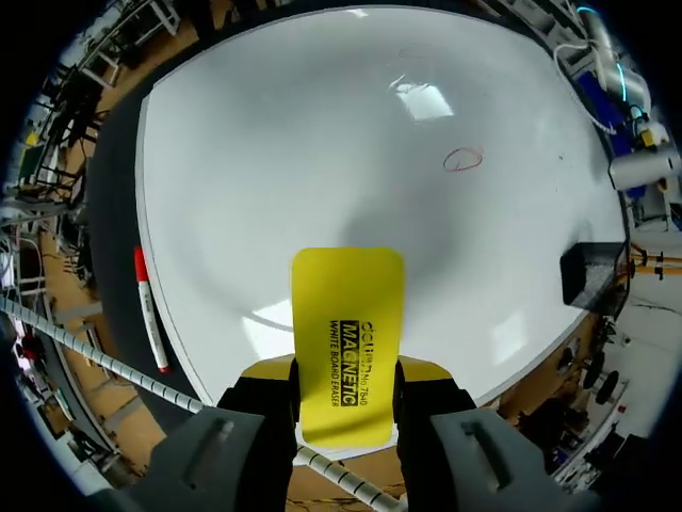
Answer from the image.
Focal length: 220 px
farther target (the spot at [181, 348], the spot at [338, 369]): The spot at [181, 348]
distance the eraser at [348, 342] to the spot at [469, 372]: 19.1 centimetres
distance camera to the eraser at [348, 342]: 8.7 centimetres
the spot at [361, 269] camera range: 8.7 centimetres
the spot at [360, 210] distance from viewpoint: 18.4 centimetres
the spot at [321, 378] range from camera: 8.6 centimetres
camera-to-spot at [276, 326] distance: 18.5 centimetres
Distance (the spot at [338, 369], the spot at [181, 348]): 20.6 centimetres
